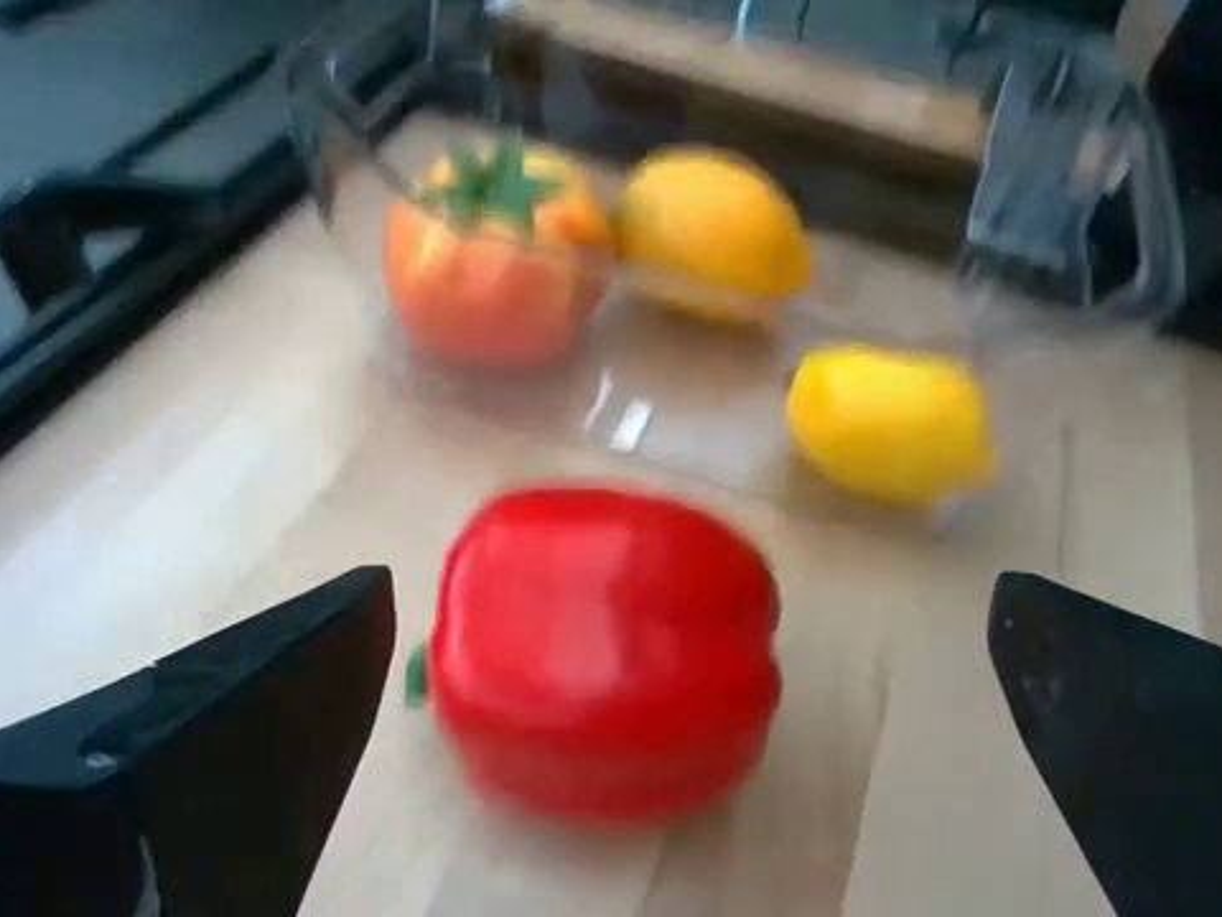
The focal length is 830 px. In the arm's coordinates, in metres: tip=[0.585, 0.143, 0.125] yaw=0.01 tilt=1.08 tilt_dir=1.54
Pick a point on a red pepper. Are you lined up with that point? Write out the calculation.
Red pepper: at (604, 648)
Spot straight below the gripper: (612, 881)
Gap right in the picture: about -0.007 m
Gap up in the picture: about 0.026 m
Picture right, in the arm's axes = (cos(yaw), sin(yaw)) = (cos(0.01), sin(0.01)) = (1.000, 0.010)
Picture up, in the arm's axes = (-sin(yaw), cos(yaw)) = (-0.010, 1.000)
Move = gap right * picture right + gap up * picture up = -0.007 * (1.000, 0.010) + 0.026 * (-0.010, 1.000) = (-0.007, 0.026) m
Goal = tip + move = (0.585, 0.143) + (-0.007, 0.026) = (0.578, 0.169) m
Length of the move = sqrt((-0.007)^2 + 0.026^2) = 0.027 m
Lined up (within 0.02 m)? 0.027 >= 0.02, so no
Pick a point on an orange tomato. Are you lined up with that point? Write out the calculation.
Orange tomato: at (490, 255)
Spot straight below the gripper: (612, 881)
Gap right in the picture: about -0.044 m
Gap up in the picture: about 0.163 m
Picture right, in the arm's axes = (cos(yaw), sin(yaw)) = (cos(0.01), sin(0.01)) = (1.000, 0.010)
Picture up, in the arm's axes = (-sin(yaw), cos(yaw)) = (-0.010, 1.000)
Move = gap right * picture right + gap up * picture up = -0.044 * (1.000, 0.010) + 0.163 * (-0.010, 1.000) = (-0.046, 0.163) m
Goal = tip + move = (0.585, 0.143) + (-0.046, 0.163) = (0.539, 0.306) m
Length of the move = sqrt((-0.046)^2 + 0.163^2) = 0.169 m
Lined up (within 0.02 m)? 0.169 >= 0.02, so no
